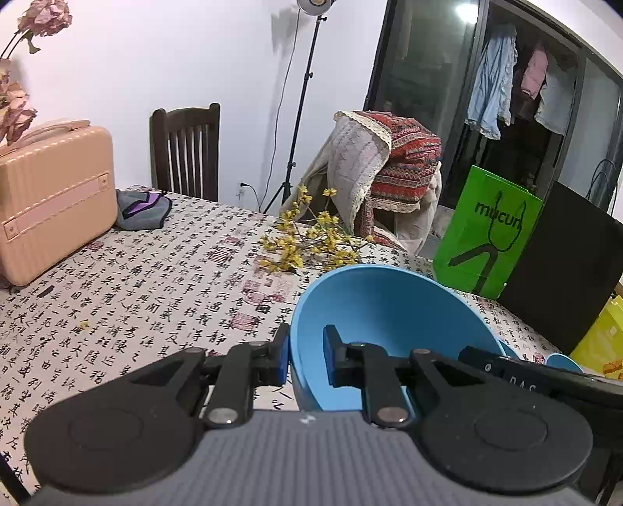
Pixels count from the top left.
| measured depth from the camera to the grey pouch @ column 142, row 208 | 0.63 metres |
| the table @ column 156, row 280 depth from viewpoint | 0.47 metres |
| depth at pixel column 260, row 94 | 1.55 metres |
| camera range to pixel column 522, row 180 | 2.94 metres |
